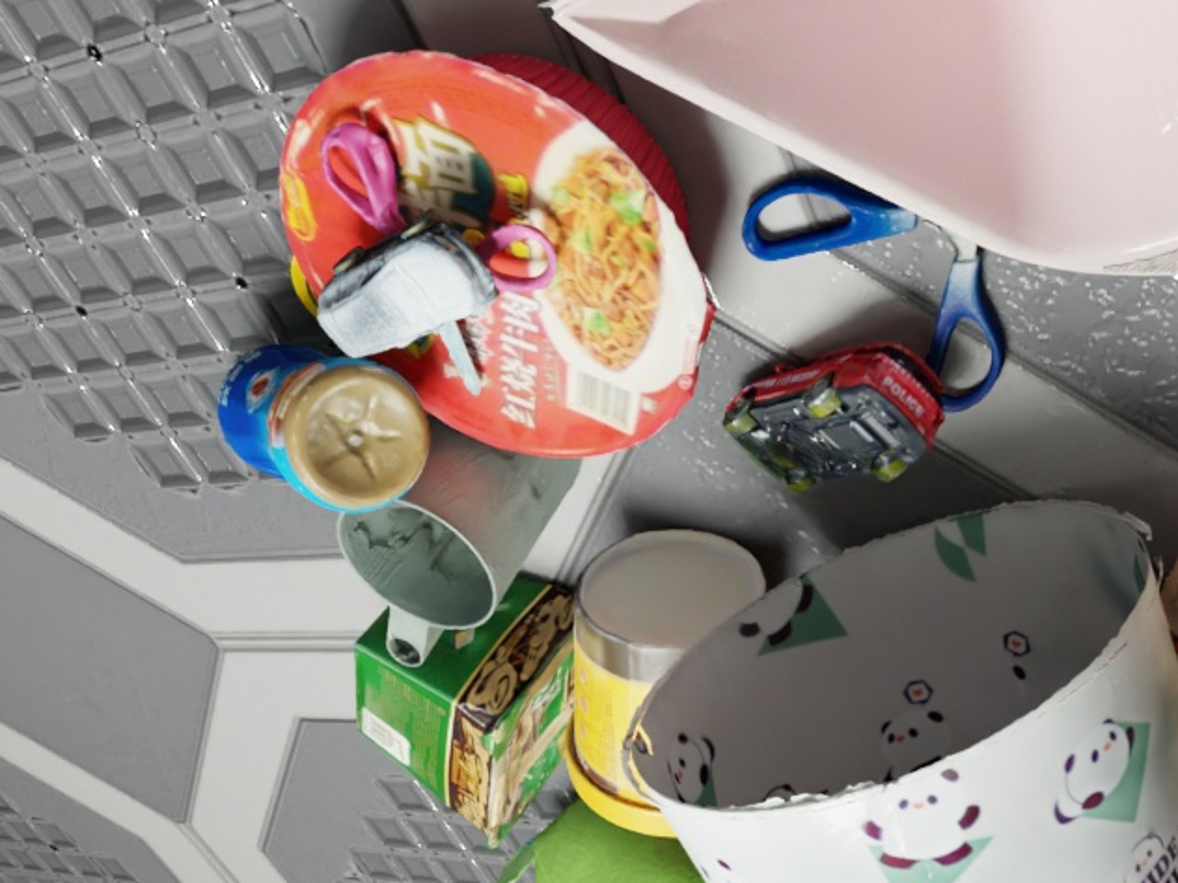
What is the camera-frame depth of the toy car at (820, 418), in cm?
72.2
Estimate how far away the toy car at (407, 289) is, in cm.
67.1
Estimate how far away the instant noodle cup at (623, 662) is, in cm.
85.3
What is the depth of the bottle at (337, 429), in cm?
80.2
